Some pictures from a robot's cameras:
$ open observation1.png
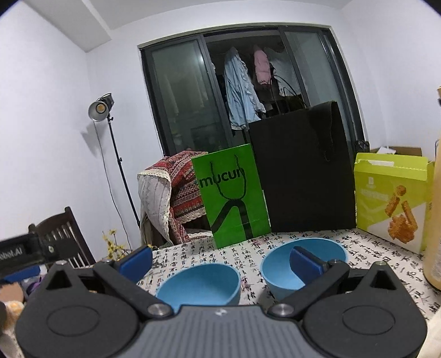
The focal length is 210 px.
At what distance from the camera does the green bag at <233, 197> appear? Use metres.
0.6 metres from the camera.
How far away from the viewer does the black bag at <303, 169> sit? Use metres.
It's roughly 0.5 metres from the lens.
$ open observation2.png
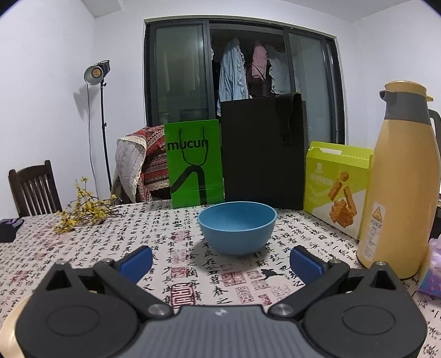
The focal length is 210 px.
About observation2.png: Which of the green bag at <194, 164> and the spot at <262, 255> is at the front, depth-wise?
The spot at <262, 255> is closer.
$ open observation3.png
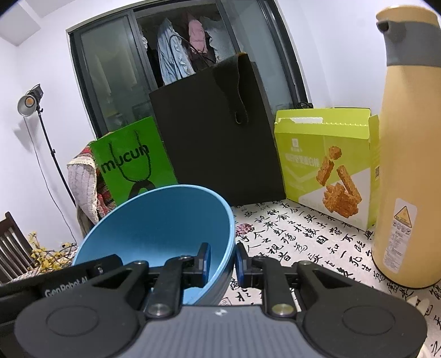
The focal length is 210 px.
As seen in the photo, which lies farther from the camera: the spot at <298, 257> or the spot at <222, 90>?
The spot at <222, 90> is the farther one.
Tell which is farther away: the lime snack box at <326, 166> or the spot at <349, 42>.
The spot at <349, 42> is further away.
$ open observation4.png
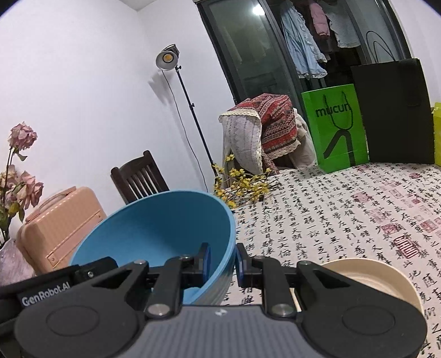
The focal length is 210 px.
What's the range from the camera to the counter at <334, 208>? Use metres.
Approximately 0.5 metres.
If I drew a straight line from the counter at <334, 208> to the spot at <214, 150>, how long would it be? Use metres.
Around 1.6 metres.
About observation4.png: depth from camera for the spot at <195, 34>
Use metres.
1.8 metres, roughly.
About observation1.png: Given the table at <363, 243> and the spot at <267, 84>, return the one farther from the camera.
It would be the spot at <267, 84>.
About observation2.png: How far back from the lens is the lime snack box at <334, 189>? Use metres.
0.4 metres from the camera.
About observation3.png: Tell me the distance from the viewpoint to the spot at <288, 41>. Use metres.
Looks like 2.1 metres.
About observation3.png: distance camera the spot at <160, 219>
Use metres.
Approximately 0.2 metres.
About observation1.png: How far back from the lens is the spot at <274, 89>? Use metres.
Maybe 2.8 metres.
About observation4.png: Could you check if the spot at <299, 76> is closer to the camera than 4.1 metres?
yep
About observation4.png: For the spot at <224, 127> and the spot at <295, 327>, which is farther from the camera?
The spot at <224, 127> is the farther one.
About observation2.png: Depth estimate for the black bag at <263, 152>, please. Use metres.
0.6 metres or so.
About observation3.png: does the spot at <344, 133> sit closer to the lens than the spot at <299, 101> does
yep
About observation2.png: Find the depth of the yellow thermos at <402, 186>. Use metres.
0.2 metres from the camera.
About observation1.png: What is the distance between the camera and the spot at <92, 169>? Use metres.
Its depth is about 1.6 metres.
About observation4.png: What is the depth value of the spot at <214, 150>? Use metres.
Its depth is about 2.0 metres.
